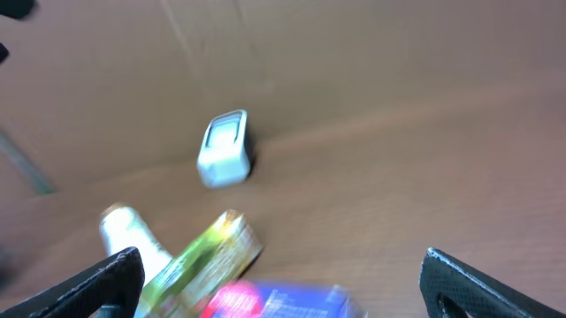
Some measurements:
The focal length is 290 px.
- nearer to end effector the yellow-green packet vs the purple pack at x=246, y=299: the purple pack
